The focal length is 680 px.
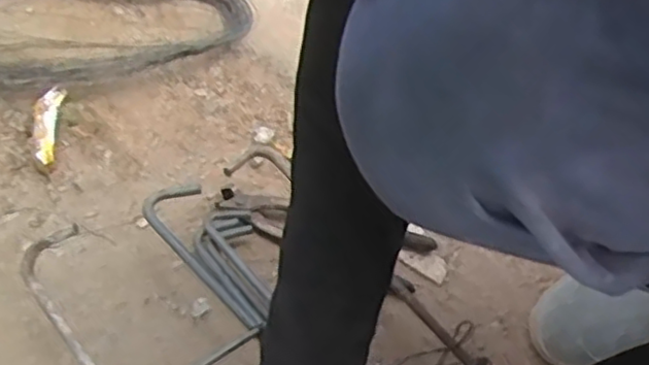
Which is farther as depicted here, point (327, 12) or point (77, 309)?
point (77, 309)

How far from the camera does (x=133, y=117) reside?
2.605 ft

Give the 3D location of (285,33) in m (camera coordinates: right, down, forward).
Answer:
(-0.044, -0.174, 0.824)

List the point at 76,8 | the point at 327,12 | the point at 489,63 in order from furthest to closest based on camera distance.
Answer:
the point at 76,8
the point at 327,12
the point at 489,63

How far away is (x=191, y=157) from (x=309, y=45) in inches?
15.68

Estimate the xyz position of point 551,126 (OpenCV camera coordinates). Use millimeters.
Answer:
(68, -17, 200)

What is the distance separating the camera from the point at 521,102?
0.648 feet

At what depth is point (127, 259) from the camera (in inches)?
24.74

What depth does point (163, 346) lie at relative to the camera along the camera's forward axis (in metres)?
0.549

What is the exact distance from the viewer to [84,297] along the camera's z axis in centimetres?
60.9

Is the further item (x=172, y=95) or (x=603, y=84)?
(x=172, y=95)

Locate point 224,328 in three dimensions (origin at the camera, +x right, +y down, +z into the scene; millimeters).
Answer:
(-84, 123, 569)

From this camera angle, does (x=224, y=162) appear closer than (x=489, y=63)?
No

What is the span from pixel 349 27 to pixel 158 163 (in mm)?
504

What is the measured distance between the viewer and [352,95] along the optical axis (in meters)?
0.247

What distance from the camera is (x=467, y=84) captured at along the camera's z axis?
0.198m

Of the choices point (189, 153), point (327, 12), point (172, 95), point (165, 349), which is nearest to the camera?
point (327, 12)

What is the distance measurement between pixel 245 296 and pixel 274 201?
0.122 meters

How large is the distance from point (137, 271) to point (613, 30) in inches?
19.86

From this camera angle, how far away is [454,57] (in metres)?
0.200

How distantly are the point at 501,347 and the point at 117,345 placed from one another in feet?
1.046

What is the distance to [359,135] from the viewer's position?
0.815 ft

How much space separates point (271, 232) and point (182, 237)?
8.3cm
